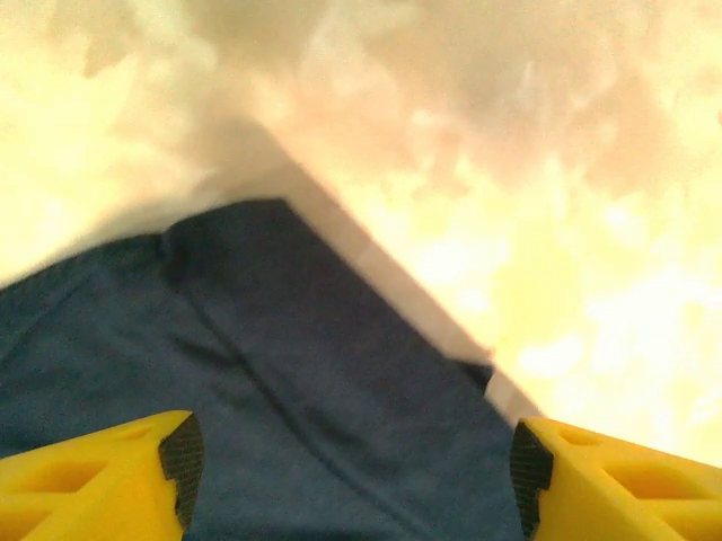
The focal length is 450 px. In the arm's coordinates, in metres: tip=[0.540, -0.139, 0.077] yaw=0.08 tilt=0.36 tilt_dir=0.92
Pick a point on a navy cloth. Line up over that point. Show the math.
Navy cloth: at (344, 431)
Where the gripper would land: (317, 348)
Error right in the picture: about 0.010 m
Error up in the picture: about -0.031 m
Picture right, in the arm's axes = (cos(yaw), sin(yaw)) = (cos(0.08), sin(0.08)) = (0.997, 0.080)
Picture up, in the arm's axes = (-sin(yaw), cos(yaw)) = (-0.080, 0.997)
Move = error right * picture right + error up * picture up = 0.010 * (0.997, 0.080) + (-0.031) * (-0.080, 0.997) = (0.012, -0.030) m
New position = tip + move = (0.540, -0.139) + (0.012, -0.030) = (0.552, -0.169) m
Distance to move = sqrt(0.012^2 + (-0.030)^2) = 0.032 m
Already lined up (within 0.02 m)? 0.032 >= 0.02, so no
